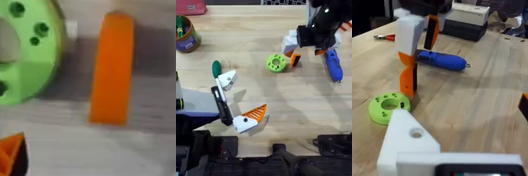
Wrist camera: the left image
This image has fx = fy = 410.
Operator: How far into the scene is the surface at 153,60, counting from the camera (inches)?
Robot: 11.3 in
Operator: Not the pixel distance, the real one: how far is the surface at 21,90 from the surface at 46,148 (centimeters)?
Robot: 6.0 cm
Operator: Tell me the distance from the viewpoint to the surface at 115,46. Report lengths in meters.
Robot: 0.228 m
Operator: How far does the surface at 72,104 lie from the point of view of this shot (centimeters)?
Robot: 30.4 cm
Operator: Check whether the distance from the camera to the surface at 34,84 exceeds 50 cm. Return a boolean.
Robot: false
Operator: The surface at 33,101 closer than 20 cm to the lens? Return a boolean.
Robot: false
